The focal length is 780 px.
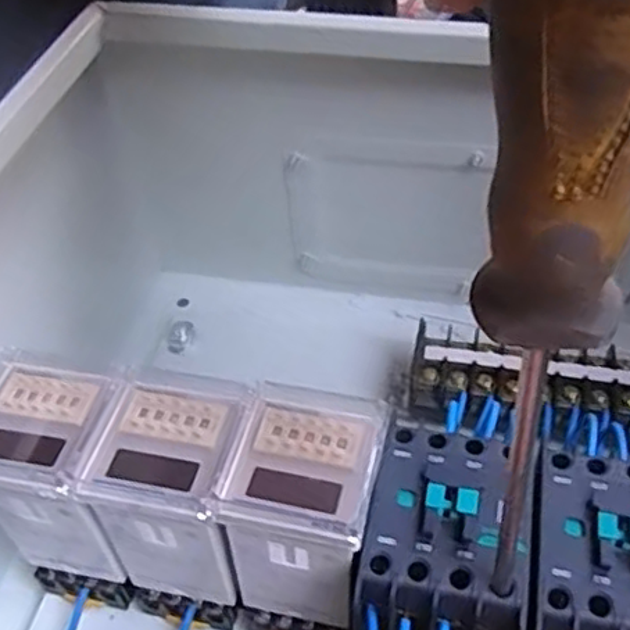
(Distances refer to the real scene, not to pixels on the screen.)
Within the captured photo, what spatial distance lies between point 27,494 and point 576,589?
194mm

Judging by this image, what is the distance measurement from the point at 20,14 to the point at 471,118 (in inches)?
8.78

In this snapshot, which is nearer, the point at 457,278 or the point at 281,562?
the point at 281,562

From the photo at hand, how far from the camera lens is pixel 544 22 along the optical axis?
103mm

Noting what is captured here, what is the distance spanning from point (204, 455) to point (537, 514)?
0.394 feet

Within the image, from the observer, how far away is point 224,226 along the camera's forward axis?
47.9cm

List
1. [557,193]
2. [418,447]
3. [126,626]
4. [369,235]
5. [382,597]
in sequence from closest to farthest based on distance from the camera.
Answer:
[557,193]
[382,597]
[418,447]
[126,626]
[369,235]

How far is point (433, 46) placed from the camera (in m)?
0.345

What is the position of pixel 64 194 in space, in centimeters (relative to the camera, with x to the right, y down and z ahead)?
(-14.3, -6.9, 45.2)

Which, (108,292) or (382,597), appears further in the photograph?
(108,292)

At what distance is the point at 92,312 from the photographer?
494mm

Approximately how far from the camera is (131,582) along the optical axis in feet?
1.111

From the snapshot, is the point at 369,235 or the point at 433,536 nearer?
the point at 433,536

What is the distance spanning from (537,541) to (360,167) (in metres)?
0.227

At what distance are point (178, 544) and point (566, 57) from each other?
0.243 metres

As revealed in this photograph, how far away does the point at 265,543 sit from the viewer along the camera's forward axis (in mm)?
284

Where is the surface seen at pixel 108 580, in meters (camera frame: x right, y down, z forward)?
(-0.087, 0.113, 0.342)

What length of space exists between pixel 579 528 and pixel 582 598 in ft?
0.083

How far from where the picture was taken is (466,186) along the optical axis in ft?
1.375

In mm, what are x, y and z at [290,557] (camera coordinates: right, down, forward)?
(-9, 87, 288)

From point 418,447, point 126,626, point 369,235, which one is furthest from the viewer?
point 369,235

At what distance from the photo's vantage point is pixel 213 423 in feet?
0.957

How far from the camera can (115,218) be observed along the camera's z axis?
1.535 ft
